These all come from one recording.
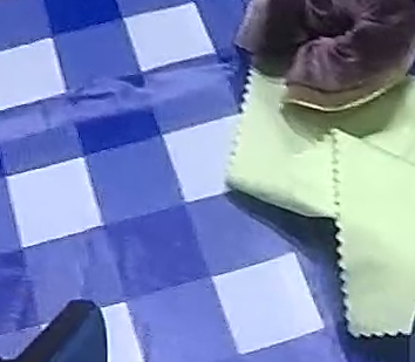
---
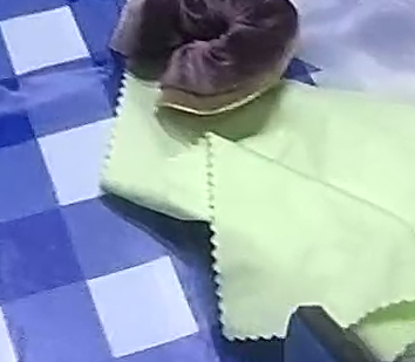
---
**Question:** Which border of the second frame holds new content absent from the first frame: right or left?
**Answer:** right

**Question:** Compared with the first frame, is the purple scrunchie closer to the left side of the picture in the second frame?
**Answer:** yes

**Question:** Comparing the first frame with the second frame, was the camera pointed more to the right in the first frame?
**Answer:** no

